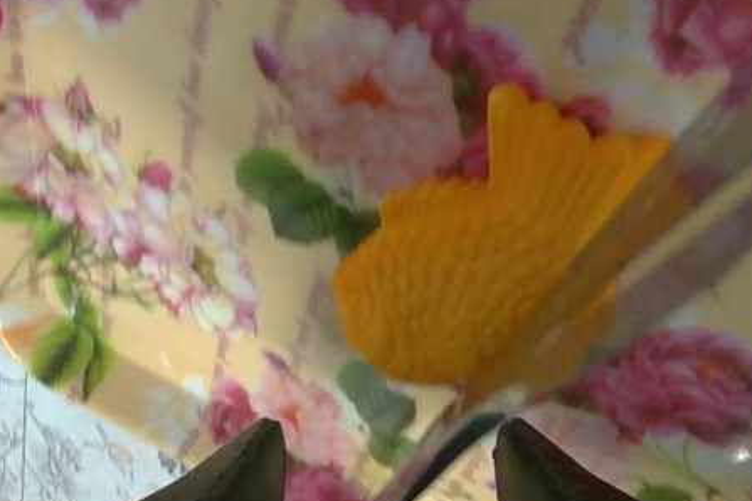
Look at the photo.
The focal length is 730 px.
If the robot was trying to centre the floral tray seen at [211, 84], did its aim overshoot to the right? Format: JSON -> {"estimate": "yes"}
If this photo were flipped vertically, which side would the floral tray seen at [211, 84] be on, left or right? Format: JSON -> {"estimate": "left"}
